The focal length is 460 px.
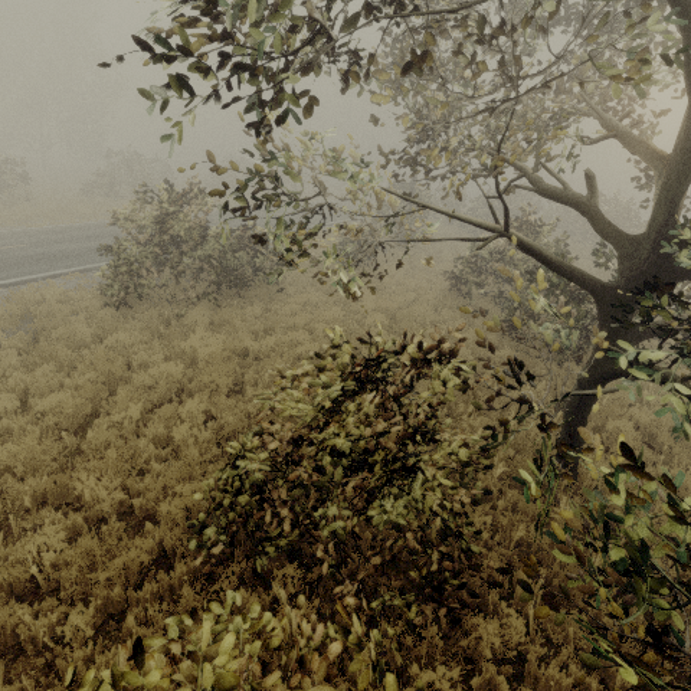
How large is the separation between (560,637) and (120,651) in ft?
16.2

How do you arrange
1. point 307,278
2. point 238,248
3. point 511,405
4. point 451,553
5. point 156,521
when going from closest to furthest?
1. point 451,553
2. point 156,521
3. point 511,405
4. point 238,248
5. point 307,278

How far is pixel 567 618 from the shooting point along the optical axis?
5.22 metres

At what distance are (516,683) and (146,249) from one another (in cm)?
1110

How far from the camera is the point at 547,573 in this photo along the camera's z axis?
564 centimetres

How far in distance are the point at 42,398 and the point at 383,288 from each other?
1112cm

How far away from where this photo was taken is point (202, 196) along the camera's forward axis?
12.7 metres

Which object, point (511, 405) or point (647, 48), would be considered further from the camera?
point (511, 405)

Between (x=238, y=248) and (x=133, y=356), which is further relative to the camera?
(x=238, y=248)

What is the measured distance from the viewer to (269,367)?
9.54 meters

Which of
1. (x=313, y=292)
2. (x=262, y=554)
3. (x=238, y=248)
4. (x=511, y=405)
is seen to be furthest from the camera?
(x=313, y=292)

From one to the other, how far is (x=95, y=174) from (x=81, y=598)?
31.6 meters

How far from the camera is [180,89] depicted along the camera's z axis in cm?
308

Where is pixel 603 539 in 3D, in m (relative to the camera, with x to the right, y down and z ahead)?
(2.01, 1.49, 3.73)

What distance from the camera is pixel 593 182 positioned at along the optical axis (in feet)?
19.3

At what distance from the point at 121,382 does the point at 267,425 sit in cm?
496

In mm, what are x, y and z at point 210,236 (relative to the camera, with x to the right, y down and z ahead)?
(-3773, -3070, 12631)

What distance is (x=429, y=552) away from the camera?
4.58m

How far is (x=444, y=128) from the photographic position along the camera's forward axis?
24.5 feet

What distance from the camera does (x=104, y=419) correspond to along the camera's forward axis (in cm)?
769
